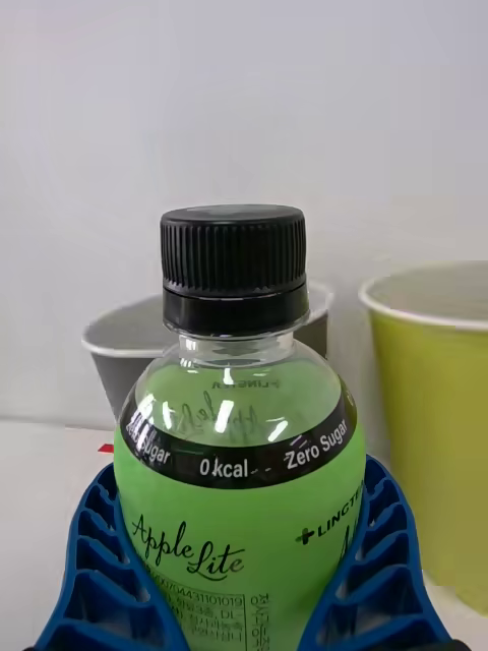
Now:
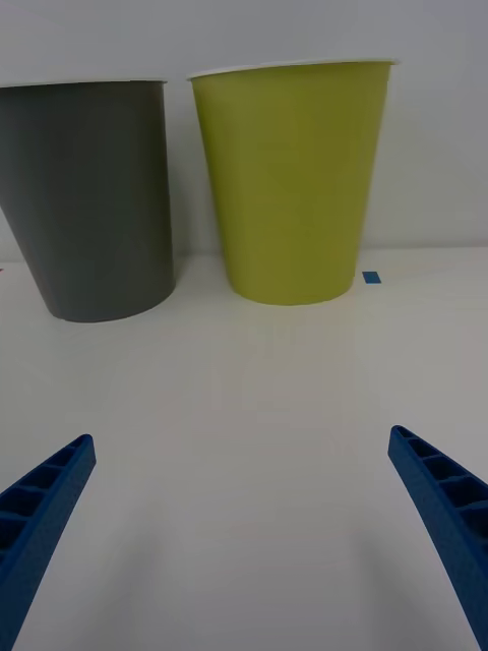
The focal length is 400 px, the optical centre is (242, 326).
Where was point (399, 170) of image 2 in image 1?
out of view
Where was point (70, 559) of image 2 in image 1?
out of view
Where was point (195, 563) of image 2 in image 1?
out of view
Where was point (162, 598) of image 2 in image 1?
out of view
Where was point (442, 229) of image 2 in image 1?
out of view
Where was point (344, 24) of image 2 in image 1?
out of view
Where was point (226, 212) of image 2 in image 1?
[412, 461]
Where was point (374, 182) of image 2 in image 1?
out of view
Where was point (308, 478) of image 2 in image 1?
out of view
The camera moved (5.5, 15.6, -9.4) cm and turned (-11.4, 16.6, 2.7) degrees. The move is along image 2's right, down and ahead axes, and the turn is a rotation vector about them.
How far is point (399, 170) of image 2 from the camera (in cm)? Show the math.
Match in image 1: out of view, so can't triangulate
Estimated depth ≈ 53.5 cm
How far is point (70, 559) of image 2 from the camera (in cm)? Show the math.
Match in image 1: out of view, so can't triangulate
Estimated depth ≈ 20.9 cm
